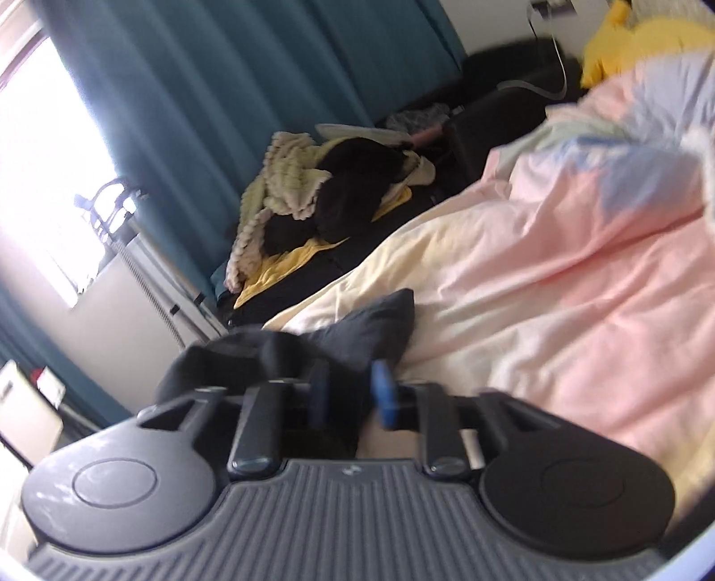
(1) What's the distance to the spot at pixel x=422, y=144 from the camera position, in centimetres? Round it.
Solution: 108 centimetres
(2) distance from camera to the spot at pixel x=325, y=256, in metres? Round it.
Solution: 0.98 metres
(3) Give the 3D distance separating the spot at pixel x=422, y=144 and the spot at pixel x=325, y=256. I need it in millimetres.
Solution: 539 millimetres
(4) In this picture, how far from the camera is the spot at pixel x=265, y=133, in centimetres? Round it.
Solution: 126 centimetres
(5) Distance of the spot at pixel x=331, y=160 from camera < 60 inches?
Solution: Yep
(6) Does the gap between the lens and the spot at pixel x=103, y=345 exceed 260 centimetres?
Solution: Nope
